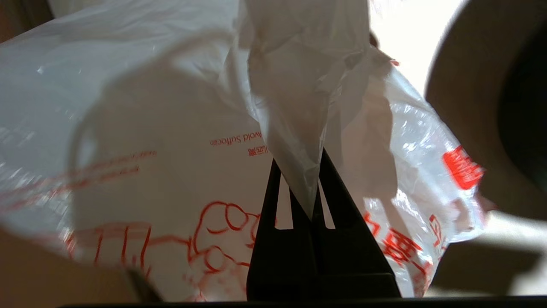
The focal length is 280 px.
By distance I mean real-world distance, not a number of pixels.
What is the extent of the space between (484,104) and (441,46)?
0.224ft

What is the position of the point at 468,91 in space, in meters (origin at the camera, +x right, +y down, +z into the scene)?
(0.182, -0.062, 0.256)

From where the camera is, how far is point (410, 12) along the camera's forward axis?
0.240 metres

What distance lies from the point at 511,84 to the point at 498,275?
8.93 inches

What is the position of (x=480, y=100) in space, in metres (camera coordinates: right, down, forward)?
(0.193, -0.053, 0.256)

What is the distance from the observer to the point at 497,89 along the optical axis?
0.815ft

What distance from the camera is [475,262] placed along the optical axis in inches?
12.82

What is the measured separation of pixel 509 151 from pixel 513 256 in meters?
0.132

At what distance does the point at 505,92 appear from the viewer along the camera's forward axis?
24.6 cm

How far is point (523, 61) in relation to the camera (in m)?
0.232

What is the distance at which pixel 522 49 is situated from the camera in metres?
0.230

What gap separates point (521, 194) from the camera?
11.11 inches

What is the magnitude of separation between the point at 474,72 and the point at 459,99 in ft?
0.084

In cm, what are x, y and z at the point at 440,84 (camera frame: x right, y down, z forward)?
(15.8, -6.9, 26.0)

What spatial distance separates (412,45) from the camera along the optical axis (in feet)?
0.822

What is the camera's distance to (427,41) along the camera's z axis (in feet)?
0.809
